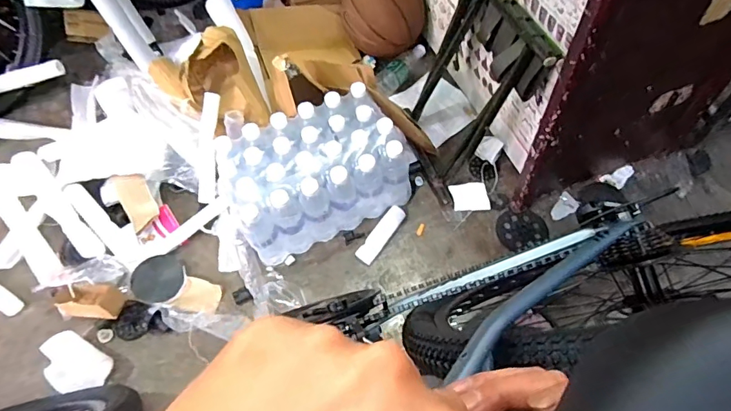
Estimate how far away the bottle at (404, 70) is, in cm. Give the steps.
Endpoints: (376, 83), (426, 52)
True size ≈ 16.7 cm
Size in pixels = sqrt((426 - 376)^2 + (83 - 52)^2) = 59 px
Focal length ≈ 460 px
Distance = focal length * true size / size in pixels = 460 * 16.7 / 59 = 130.2 cm
